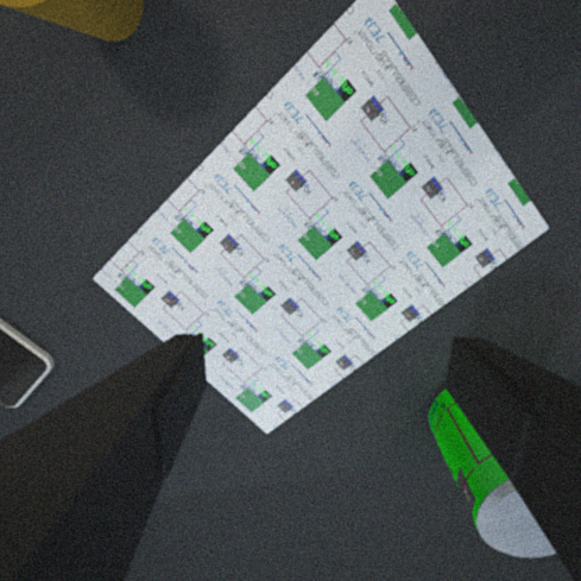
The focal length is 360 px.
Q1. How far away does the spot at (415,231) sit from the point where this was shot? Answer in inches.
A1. 11.0 in

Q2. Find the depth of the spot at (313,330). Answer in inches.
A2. 12.3 in

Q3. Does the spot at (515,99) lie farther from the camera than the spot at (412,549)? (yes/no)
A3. no

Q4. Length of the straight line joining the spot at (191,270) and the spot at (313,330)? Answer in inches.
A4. 4.4 in

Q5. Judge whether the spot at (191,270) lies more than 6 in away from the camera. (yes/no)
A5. yes

